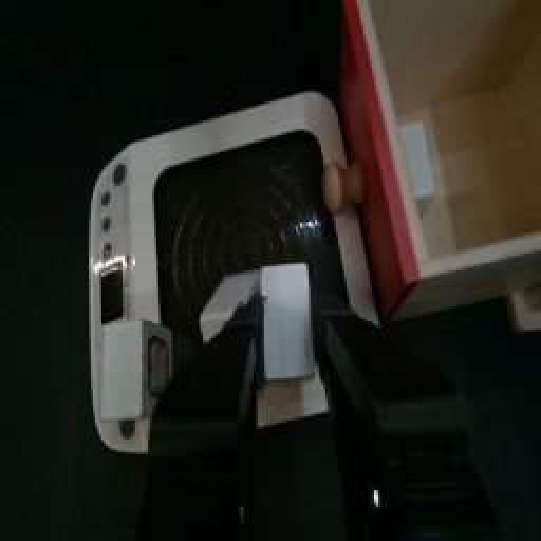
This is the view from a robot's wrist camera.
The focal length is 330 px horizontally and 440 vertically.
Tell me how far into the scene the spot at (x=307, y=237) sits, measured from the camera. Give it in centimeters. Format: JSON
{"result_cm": 20.9}
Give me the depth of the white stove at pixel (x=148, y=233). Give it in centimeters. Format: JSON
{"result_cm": 21.9}
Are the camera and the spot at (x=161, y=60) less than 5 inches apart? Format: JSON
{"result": false}
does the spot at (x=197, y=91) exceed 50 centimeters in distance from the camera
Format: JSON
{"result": false}
